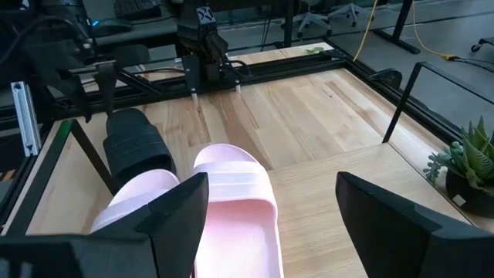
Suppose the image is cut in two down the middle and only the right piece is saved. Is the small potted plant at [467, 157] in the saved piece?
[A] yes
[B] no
A

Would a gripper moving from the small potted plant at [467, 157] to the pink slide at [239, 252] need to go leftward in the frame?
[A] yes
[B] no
A

